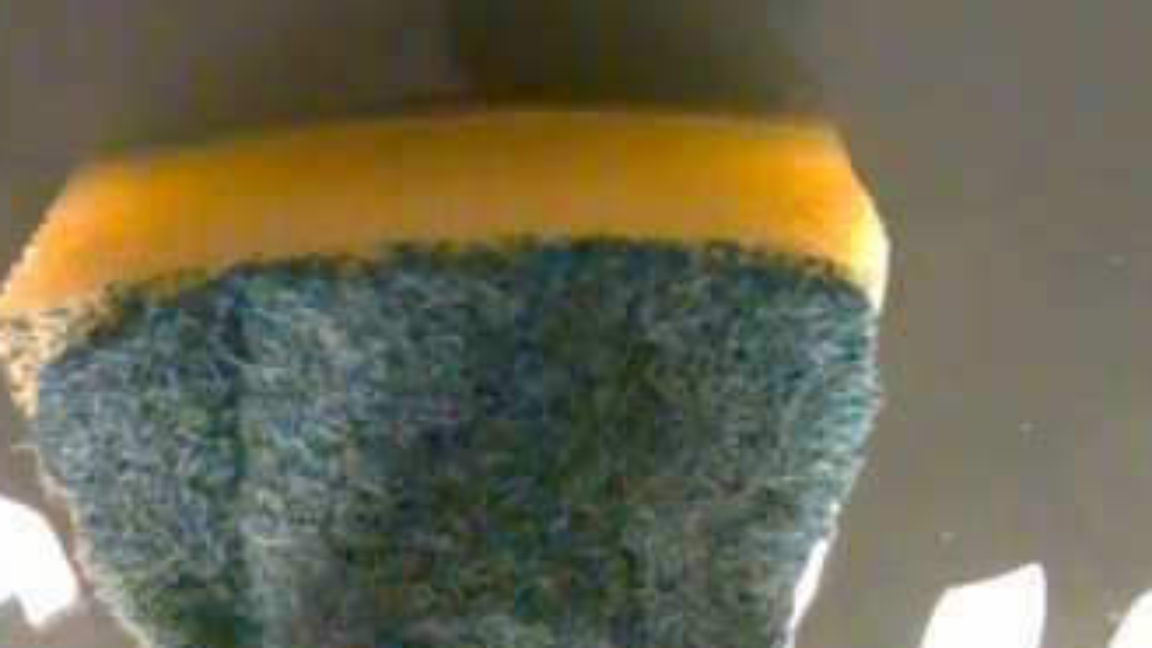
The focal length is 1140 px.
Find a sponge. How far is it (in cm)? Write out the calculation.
Position in the image: (439, 359)
Edges: (78, 530), (831, 530)
Size in pixels = 831 - 78 = 753 px
Real size ≈ 4.8 cm
Depth = focal length * real size / size in pixels = 1140 * 4.8 / 753 = 7.3 cm
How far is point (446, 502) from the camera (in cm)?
7.0
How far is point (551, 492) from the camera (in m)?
0.070
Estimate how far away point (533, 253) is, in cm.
6.4
